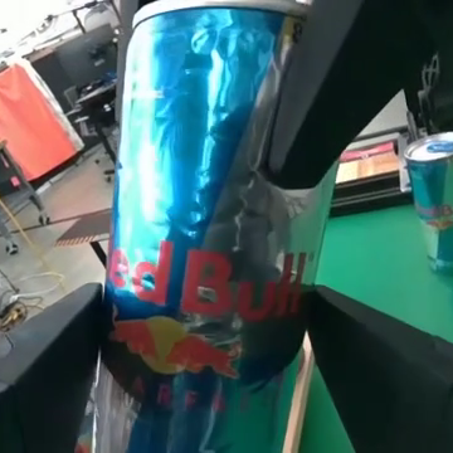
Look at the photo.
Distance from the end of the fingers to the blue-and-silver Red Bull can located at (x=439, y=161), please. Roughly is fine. 34 centimetres
